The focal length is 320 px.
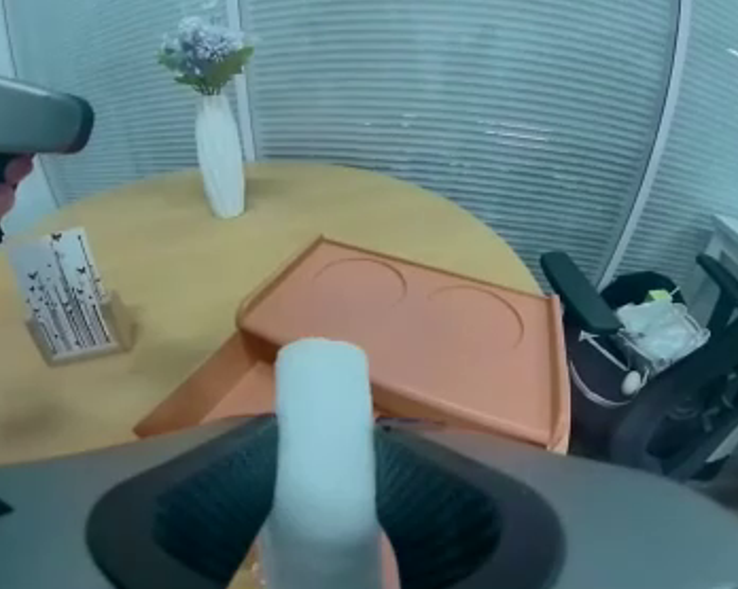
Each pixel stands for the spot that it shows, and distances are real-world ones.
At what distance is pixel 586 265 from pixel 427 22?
82.6 cm

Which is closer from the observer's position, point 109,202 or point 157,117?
point 109,202

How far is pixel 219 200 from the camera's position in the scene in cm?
50.7

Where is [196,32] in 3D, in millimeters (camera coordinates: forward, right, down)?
(305, -223, -350)

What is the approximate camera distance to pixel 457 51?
620mm

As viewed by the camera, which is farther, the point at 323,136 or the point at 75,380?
the point at 323,136

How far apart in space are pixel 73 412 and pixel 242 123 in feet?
2.646

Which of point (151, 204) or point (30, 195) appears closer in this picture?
point (151, 204)

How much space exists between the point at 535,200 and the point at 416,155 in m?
0.351

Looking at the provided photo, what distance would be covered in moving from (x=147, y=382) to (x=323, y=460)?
0.839 ft

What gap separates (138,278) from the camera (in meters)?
0.385

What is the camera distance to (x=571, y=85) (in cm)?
62.3

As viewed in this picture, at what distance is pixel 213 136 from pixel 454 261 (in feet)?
1.398

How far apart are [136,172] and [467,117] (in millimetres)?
1096

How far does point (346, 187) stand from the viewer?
67.3cm

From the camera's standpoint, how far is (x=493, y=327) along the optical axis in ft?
0.857

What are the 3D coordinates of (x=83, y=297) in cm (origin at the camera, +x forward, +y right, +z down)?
(25.2, -28.9, 1.1)

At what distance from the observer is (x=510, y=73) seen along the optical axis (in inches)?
24.89

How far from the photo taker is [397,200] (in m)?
0.629

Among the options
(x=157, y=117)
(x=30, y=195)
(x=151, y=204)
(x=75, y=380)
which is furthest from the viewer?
(x=30, y=195)

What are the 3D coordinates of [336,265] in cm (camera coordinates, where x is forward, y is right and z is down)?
(31.4, -3.2, -2.8)

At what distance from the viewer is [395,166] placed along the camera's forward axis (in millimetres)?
822

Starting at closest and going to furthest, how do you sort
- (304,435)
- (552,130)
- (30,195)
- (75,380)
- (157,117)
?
(304,435) → (75,380) → (552,130) → (157,117) → (30,195)
